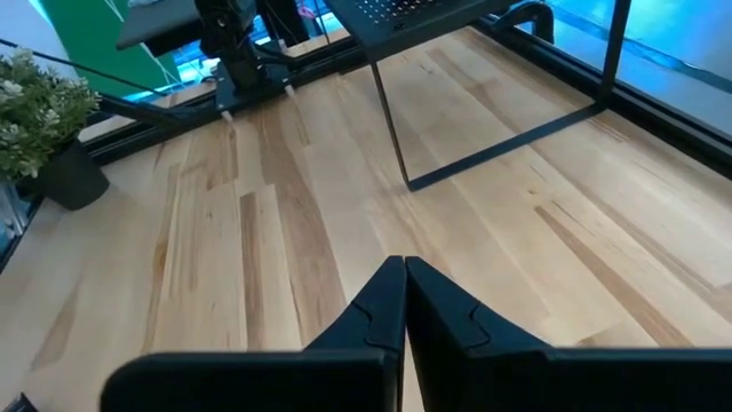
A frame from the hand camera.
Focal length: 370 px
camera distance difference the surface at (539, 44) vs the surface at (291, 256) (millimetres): 123
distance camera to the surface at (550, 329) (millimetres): 248
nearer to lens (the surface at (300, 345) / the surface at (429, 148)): surface at (300, 345)
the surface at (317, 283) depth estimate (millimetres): 324
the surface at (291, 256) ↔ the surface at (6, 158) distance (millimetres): 341
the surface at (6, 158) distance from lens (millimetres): 402
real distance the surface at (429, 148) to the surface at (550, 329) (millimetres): 226
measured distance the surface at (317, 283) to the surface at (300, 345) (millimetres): 55
